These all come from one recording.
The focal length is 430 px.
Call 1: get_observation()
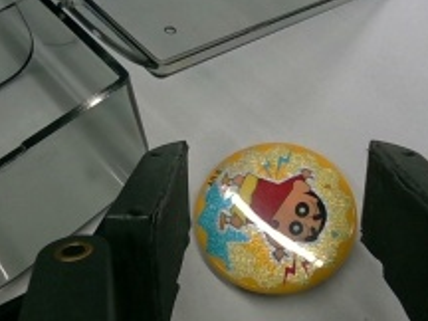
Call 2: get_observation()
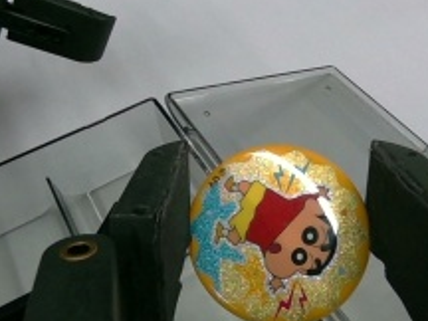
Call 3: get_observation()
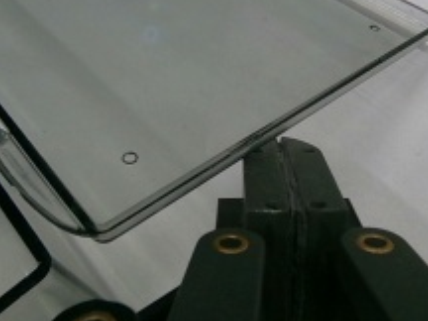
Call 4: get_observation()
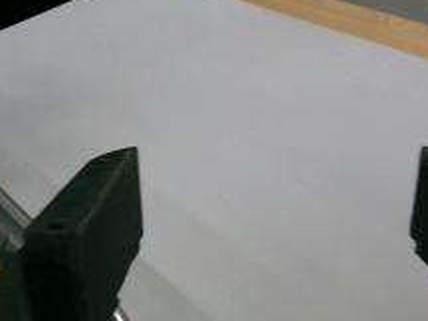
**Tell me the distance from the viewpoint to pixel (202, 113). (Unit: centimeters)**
~32.3 centimeters

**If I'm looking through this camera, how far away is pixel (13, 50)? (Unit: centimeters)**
~42.9 centimeters

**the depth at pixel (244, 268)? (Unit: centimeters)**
~22.5 centimeters

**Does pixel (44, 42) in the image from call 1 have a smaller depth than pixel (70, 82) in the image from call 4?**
yes

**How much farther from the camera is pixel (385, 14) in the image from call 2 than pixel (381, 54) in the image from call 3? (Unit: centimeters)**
17.6 centimeters

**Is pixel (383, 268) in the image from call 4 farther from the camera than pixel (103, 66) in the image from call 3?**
yes

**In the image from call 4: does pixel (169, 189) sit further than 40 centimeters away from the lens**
no

